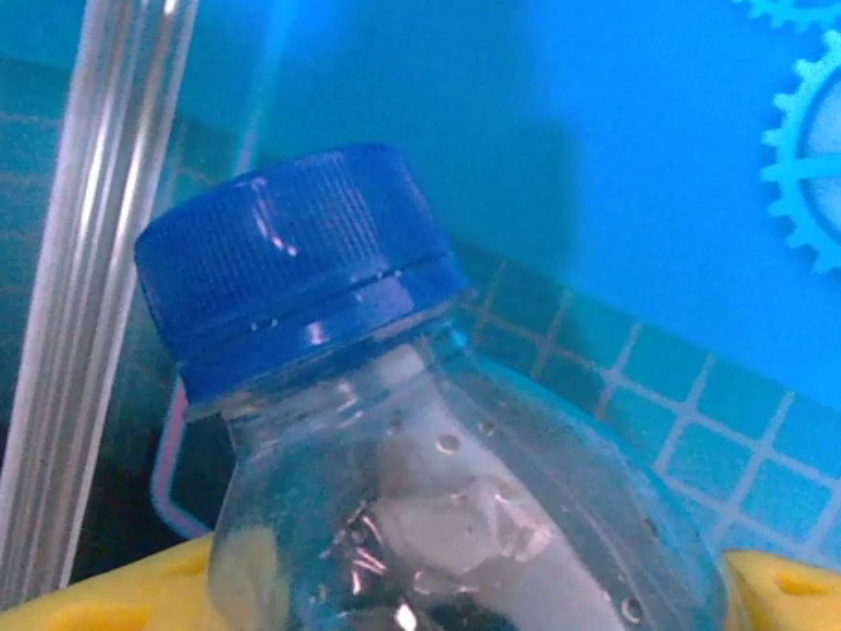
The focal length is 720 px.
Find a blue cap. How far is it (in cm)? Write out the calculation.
Position in the image: (275, 271)
Edges: (256, 173), (330, 350)
Apparent span = √((330 − 256)² + (350 − 173)²) = 192 px
Real span ≈ 2.2 cm
Distance from the camera = focal length × real span / apparent span = 720 × 2.2 / 192 = 8.3 cm
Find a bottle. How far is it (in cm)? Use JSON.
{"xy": [449, 574], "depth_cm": 7.3}
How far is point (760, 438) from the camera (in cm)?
32.8
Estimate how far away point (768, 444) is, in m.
0.327
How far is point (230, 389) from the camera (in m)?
0.076
